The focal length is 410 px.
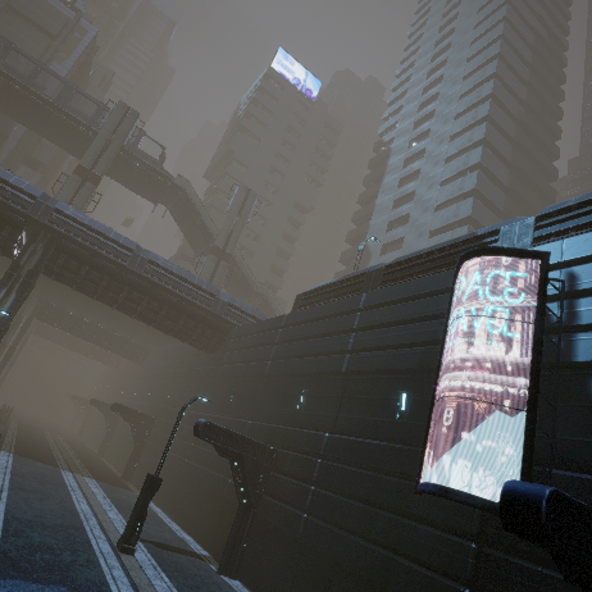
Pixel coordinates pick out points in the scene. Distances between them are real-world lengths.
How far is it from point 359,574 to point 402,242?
35.3m

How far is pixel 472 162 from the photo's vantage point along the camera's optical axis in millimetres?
39696

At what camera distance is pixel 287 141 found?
6834cm

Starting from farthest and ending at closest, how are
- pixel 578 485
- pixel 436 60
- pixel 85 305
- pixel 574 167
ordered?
1. pixel 574 167
2. pixel 436 60
3. pixel 85 305
4. pixel 578 485

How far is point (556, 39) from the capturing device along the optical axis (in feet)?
179

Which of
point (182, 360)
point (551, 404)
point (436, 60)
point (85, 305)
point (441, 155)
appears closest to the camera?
point (551, 404)

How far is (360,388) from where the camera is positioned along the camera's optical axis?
601 inches

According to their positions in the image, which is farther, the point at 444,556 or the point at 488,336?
the point at 488,336

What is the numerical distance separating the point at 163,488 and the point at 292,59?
7150cm

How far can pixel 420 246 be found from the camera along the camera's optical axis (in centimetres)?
3950

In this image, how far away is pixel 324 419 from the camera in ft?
52.4

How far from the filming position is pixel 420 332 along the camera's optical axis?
553 inches

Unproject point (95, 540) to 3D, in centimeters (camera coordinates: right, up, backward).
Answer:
(-681, -826, -1305)

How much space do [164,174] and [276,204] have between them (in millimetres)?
26057

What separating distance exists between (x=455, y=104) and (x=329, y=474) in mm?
44895

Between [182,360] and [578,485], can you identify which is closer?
[578,485]

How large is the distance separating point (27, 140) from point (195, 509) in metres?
48.9

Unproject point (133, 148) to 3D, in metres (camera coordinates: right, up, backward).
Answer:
(-16.22, 14.69, -39.33)

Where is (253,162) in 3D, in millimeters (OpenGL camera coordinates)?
(-6961, 20669, -63298)

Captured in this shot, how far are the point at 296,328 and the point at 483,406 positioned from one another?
10.6 metres

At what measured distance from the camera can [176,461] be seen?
80.5ft

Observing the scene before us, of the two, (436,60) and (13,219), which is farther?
(436,60)

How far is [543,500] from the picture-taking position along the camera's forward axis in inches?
226
